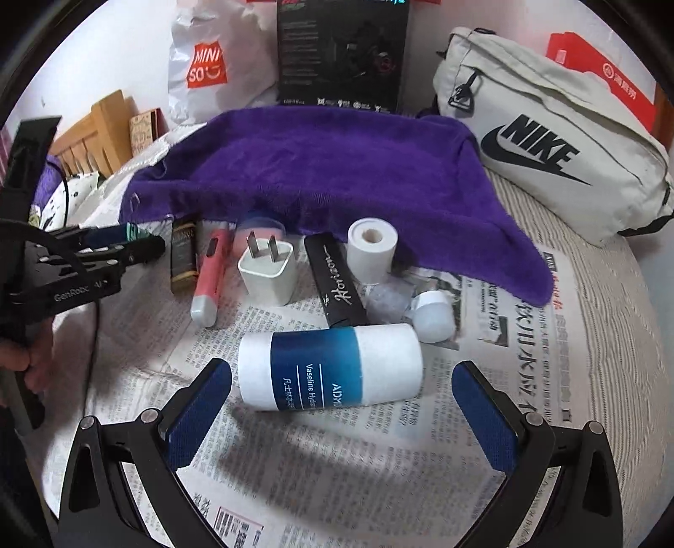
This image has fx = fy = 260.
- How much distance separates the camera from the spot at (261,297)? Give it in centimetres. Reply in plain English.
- The distance from the camera to the spot at (261,297) is 14.7 cm.
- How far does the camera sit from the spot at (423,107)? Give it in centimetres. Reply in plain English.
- In this image, the depth of the spot at (423,107) is roughly 38.8 cm.
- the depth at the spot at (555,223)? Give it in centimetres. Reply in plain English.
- From the viewpoint of this photo, the spot at (555,223) is 22.6 cm away.
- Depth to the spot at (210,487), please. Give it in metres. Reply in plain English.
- Looking through the camera, the spot at (210,487) is about 0.085 m away.
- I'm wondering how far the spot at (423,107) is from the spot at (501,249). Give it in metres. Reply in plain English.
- Straight-line distance, the spot at (501,249) to the spot at (423,107): 0.399 m.
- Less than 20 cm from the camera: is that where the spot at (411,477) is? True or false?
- true
